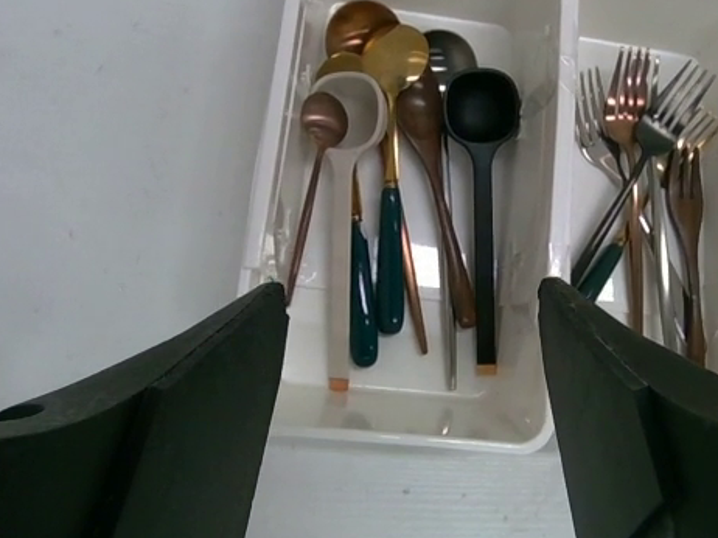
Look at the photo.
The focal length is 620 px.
[request] how far sideways is the white two-compartment tray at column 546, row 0 from the tool tip
[reply] Looks like 68 millimeters to the right.
[request] how far sideways is the black utensil at column 480, row 97 from the tool tip
[reply] Looks like 34 millimeters to the right.
[request] how far sideways is the thin copper handle at column 317, row 162 from the tool tip
[reply] Looks like 58 millimeters to the left.
[request] find the forward offset of the thin copper handle at column 317, row 162 from the fingertips along the gripper's axis
[reply] Roughly 162 millimeters.
